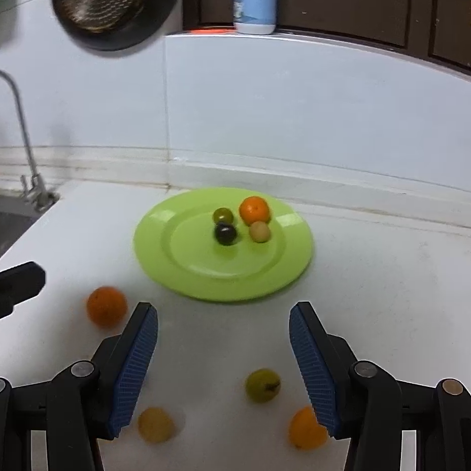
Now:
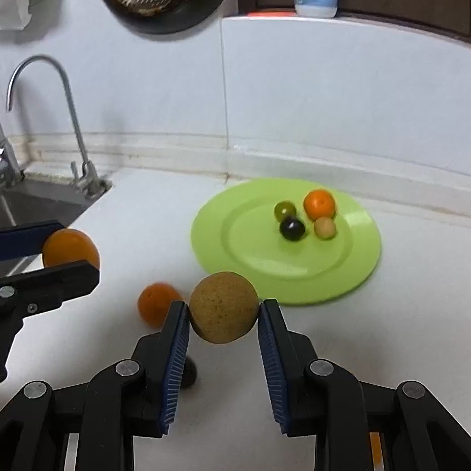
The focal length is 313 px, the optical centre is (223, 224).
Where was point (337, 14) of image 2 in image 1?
[275, 30]
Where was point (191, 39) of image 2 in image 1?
[135, 56]
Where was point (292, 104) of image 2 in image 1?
[228, 117]
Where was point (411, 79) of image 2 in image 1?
[343, 90]
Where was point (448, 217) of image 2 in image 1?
[383, 218]
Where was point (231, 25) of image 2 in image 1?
[174, 42]
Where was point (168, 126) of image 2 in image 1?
[113, 139]
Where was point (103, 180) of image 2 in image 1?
[51, 192]
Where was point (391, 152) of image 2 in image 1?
[324, 159]
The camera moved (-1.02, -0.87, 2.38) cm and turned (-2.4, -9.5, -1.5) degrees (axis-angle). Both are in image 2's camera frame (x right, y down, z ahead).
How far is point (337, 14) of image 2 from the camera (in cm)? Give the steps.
Match in image 1: (275, 30)
Lens distortion: too large to triangulate
Estimated depth ≈ 34.1 cm
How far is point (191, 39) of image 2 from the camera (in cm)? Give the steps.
Match in image 1: (135, 56)
Lens distortion: too large to triangulate
Estimated depth ≈ 38.7 cm
